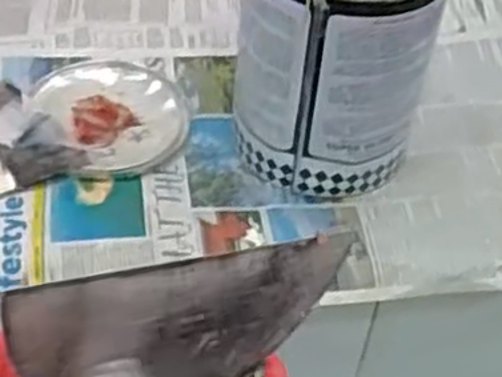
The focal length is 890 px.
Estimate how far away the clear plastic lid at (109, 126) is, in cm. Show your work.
Endpoints: (31, 109), (188, 109)
True size: about 14.6 cm
Apparent size = 188 - 31 = 157 px
Distance = focal length * true size / apparent size = 890 * 14.6 / 157 = 82.8 cm
